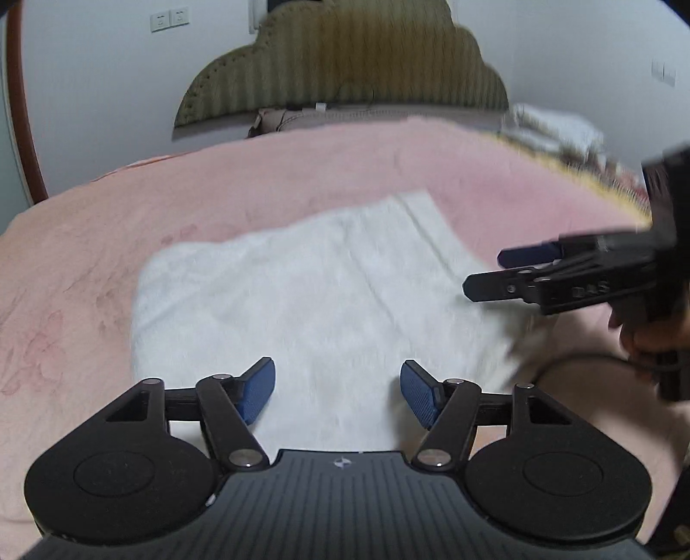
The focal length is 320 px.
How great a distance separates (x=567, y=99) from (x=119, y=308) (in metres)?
2.366

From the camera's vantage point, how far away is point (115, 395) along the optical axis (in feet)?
0.551

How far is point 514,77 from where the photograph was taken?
167.6cm

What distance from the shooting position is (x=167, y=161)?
0.551 m

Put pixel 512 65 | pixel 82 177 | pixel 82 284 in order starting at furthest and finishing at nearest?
pixel 512 65 → pixel 82 177 → pixel 82 284

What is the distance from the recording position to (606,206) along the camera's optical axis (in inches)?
18.95

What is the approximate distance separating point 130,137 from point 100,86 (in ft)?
0.991

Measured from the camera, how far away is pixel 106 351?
0.194 meters

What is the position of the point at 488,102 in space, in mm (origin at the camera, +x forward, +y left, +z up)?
(1683, -974, 1234)

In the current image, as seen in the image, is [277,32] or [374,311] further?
[277,32]

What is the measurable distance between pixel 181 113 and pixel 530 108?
4.573ft

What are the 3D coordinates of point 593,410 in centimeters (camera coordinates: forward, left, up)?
(18.0, -19.8, -9.3)

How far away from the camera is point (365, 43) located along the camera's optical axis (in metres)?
1.231

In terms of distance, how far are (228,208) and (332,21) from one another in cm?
136.1

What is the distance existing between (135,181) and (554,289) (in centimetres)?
62.4

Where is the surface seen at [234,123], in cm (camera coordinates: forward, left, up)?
(126.7, 47.7, 76.1)

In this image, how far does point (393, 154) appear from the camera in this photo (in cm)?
54.5

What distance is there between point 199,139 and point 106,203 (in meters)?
1.026

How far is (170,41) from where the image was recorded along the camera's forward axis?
2.998 ft

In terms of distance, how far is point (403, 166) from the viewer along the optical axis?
1.622ft

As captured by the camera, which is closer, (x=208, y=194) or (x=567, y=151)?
(x=208, y=194)

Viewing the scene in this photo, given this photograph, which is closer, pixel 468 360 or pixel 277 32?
pixel 468 360

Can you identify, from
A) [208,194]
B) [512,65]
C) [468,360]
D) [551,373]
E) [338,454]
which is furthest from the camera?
[512,65]
